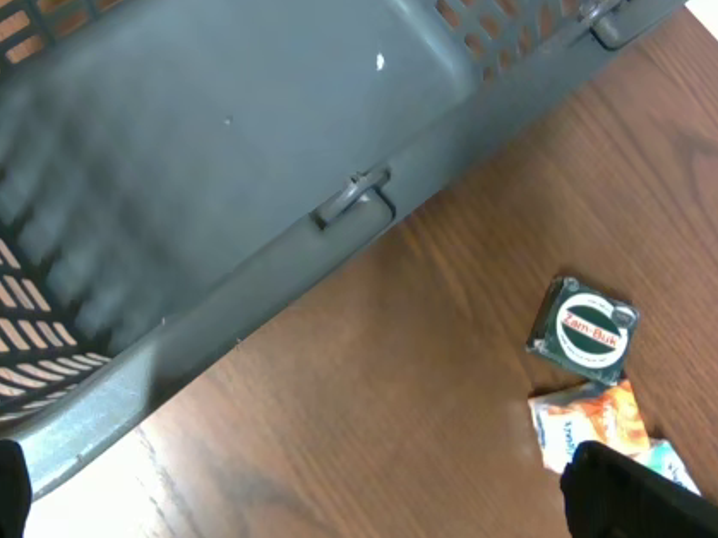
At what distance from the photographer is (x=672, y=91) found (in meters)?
0.52

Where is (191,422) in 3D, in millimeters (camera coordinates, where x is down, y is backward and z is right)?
(111, -388, -121)

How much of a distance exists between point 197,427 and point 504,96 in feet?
1.03

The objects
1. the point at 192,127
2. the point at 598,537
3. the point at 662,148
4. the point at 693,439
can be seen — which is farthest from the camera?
the point at 662,148

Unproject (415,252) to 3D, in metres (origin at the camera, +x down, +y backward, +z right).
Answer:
(-0.013, -0.445, 0.043)

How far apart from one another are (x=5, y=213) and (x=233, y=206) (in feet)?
0.55

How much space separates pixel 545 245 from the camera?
46.8cm

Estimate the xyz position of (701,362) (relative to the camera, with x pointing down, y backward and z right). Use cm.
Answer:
(7.5, -47.6, 27.1)

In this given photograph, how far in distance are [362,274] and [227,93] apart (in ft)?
0.59

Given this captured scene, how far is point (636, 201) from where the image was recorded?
19.37 inches

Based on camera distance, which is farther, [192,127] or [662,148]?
[662,148]

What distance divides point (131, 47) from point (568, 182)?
0.37m

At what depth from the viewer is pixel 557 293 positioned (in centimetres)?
44.0

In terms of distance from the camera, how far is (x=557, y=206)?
477mm

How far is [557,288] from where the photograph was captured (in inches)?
17.44

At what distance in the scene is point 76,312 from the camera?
38.0cm

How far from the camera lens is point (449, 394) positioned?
0.43 m

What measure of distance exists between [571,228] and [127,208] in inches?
13.88

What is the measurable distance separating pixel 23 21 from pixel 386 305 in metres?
0.34

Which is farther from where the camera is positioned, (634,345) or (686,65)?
(686,65)

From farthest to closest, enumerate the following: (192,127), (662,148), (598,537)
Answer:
(662,148), (192,127), (598,537)

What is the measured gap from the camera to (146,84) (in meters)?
0.42
